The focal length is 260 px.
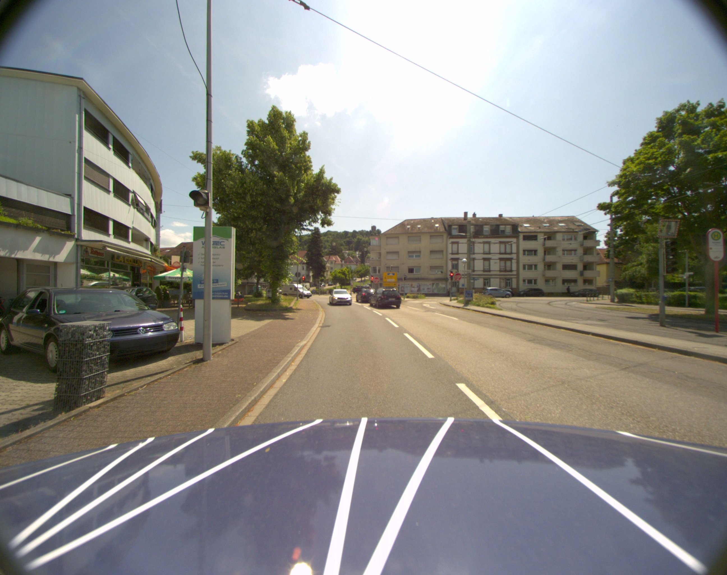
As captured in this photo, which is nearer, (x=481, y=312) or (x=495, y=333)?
(x=495, y=333)

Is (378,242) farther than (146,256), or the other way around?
(378,242)

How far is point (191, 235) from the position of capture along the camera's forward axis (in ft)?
21.4

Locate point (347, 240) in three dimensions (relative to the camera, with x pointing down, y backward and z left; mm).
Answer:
(-7984, -40753, 2708)

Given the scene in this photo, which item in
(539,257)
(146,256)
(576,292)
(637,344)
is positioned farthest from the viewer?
(539,257)

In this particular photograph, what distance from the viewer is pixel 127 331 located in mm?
4687

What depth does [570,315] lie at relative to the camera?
1522cm

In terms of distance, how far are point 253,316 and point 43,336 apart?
10053 mm

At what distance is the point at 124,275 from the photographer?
1776 centimetres

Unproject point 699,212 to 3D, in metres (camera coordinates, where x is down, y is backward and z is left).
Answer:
(-4.48, -14.79, -19.37)

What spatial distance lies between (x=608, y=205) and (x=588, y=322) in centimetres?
1023

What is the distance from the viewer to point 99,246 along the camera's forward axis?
1345 centimetres

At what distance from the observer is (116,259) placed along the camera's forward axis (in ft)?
54.1

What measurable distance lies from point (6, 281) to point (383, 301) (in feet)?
65.5

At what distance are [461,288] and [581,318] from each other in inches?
1383

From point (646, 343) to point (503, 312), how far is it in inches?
324

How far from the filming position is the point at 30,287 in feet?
38.8

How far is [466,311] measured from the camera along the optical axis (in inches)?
669

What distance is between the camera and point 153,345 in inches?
191

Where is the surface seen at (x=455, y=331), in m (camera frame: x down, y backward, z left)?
(1.49, -9.35, -3.33)

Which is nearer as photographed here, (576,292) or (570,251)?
(576,292)

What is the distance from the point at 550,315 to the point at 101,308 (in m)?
20.1

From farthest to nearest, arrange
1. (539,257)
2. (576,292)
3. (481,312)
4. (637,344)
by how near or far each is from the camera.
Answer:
(539,257) > (576,292) > (481,312) > (637,344)
